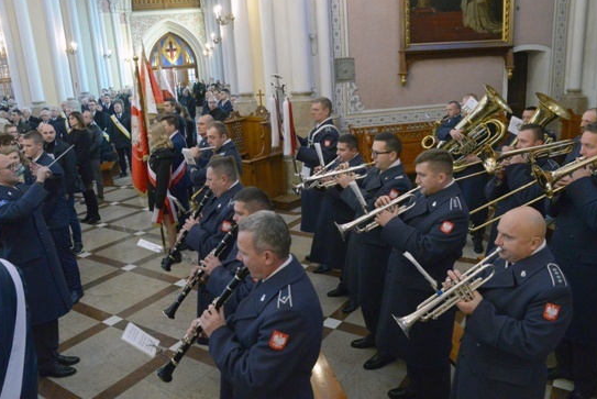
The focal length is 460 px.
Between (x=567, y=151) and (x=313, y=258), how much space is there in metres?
2.75

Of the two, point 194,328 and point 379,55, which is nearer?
point 194,328

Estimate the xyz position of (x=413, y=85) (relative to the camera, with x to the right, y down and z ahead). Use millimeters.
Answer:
(2434, -2416, 9671)

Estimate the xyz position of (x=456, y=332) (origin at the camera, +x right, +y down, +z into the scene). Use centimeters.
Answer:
(128, 107, 375)

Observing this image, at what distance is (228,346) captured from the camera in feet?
6.92

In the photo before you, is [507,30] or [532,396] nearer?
[532,396]

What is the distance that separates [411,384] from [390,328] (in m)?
0.55

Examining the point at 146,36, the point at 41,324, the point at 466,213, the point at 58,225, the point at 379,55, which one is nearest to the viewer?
the point at 466,213

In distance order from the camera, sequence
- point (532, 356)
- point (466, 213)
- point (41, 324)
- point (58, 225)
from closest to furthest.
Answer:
point (532, 356), point (466, 213), point (41, 324), point (58, 225)

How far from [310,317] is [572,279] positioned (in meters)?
2.24

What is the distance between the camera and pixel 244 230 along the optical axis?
7.07ft

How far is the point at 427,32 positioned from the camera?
369 inches

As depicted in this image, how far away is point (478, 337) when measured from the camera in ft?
7.50

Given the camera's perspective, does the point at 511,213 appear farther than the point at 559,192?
No

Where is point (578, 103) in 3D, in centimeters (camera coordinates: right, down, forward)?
(595, -203, 981)

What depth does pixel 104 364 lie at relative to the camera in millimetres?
4106

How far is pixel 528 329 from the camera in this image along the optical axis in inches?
83.2

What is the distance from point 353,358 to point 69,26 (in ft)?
66.3

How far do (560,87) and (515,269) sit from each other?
9612mm

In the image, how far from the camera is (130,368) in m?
4.03

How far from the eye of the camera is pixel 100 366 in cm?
407

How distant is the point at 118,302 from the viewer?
5.19 meters

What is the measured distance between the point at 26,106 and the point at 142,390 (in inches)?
532
